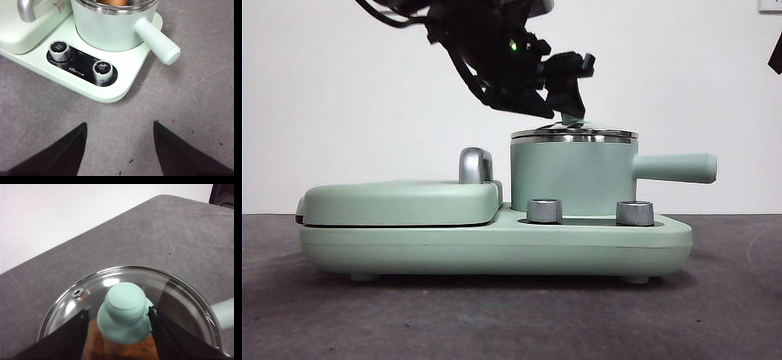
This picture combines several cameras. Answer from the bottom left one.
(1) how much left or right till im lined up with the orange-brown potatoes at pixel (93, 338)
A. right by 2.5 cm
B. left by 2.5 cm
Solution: B
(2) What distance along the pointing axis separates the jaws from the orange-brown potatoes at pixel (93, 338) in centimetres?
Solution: 1.7 cm.
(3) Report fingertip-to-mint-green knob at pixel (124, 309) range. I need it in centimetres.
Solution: 0.9 cm.
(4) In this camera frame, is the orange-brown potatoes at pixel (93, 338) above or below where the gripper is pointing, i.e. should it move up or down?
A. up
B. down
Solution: B
